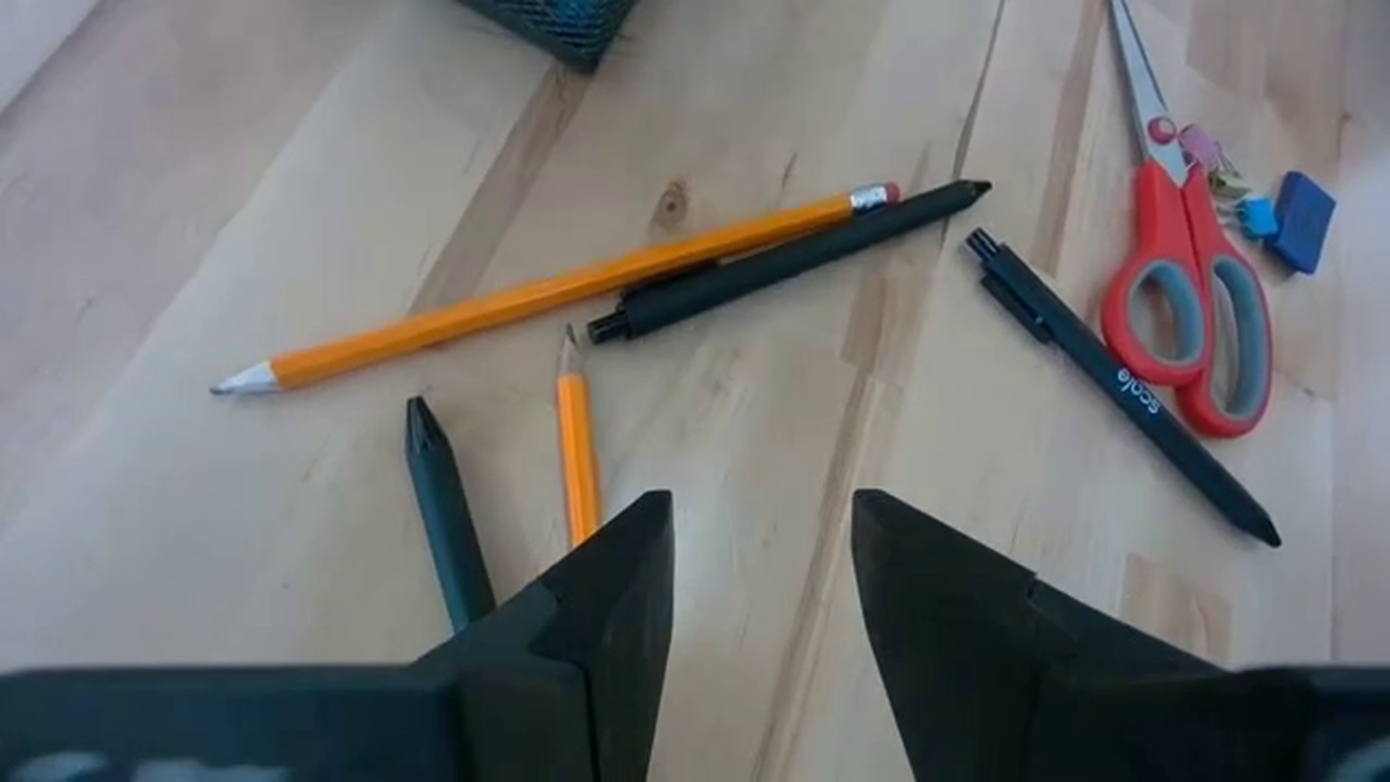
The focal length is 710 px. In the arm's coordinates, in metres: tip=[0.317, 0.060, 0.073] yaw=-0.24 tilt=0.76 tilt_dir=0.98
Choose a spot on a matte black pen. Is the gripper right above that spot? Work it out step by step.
Matte black pen: pixel (457, 550)
Spot straight below the gripper: (661, 571)
Offset right in the picture ≈ -0.047 m
Offset up in the picture ≈ 0.002 m
Picture right, in the arm's axes = (cos(yaw), sin(yaw)) = (cos(-0.24), sin(-0.24)) = (0.971, -0.238)
Picture up, in the arm's axes = (-sin(yaw), cos(yaw)) = (0.238, 0.971)
Move = offset right × picture right + offset up × picture up = -0.047 × (0.971, -0.238) + 0.002 × (0.238, 0.971) = (-0.045, 0.013) m
Target = tip + move = (0.317, 0.060) + (-0.045, 0.013) = (0.272, 0.073) m
Length of the move = √((-0.045)² + 0.013²) = 0.047 m
Lined up (within 0.02 m)? 0.047 ≥ 0.02, so no
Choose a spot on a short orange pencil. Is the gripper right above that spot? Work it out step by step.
Short orange pencil: pixel (572, 387)
Spot straight below the gripper: (661, 571)
Offset right in the picture ≈ -0.025 m
Offset up in the picture ≈ 0.041 m
Picture right, in the arm's axes = (cos(yaw), sin(yaw)) = (cos(-0.24), sin(-0.24)) = (0.971, -0.238)
Picture up, in the arm's axes = (-sin(yaw), cos(yaw)) = (0.238, 0.971)
Move = offset right × picture right + offset up × picture up = -0.025 × (0.971, -0.238) + 0.041 × (0.238, 0.971) = (-0.015, 0.046) m
Target = tip + move = (0.317, 0.060) + (-0.015, 0.046) = (0.302, 0.106) m
Length of the move = √((-0.015)² + 0.046²) = 0.048 m
Lined up (within 0.02 m)? 0.048 ≥ 0.02, so no
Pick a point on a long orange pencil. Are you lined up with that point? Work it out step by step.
Long orange pencil: pixel (292, 370)
Spot straight below the gripper: (661, 571)
Offset right in the picture ≈ -0.084 m
Offset up in the picture ≈ 0.038 m
Picture right, in the arm's axes = (cos(yaw), sin(yaw)) = (cos(-0.24), sin(-0.24)) = (0.971, -0.238)
Picture up, in the arm's axes = (-sin(yaw), cos(yaw)) = (0.238, 0.971)
Move = offset right × picture right + offset up × picture up = -0.084 × (0.971, -0.238) + 0.038 × (0.238, 0.971) = (-0.073, 0.057) m
Target = tip + move = (0.317, 0.060) + (-0.073, 0.057) = (0.244, 0.117) m
Length of the move = √((-0.073)² + 0.057²) = 0.093 m
Lined up (within 0.02 m)? 0.093 ≥ 0.02, so no
